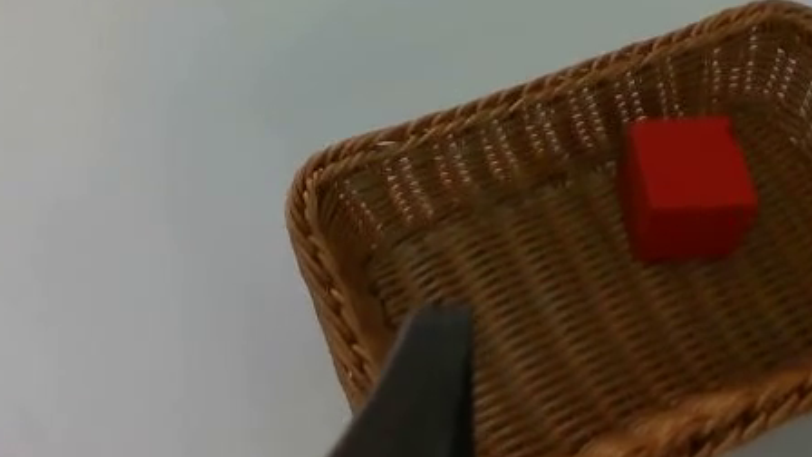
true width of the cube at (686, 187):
6.2 centimeters
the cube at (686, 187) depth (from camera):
49.4 centimeters
